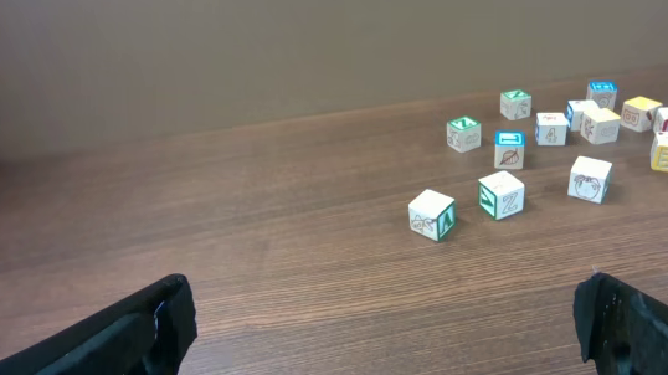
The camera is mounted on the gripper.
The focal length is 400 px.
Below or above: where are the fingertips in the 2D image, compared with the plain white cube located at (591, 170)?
below

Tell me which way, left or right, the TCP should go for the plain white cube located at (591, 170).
right

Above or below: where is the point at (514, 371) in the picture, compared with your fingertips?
below

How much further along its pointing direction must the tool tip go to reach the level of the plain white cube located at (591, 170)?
25.7 centimetres

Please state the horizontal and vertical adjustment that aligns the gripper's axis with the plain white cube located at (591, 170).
right 18.5 centimetres, down 10.7 centimetres

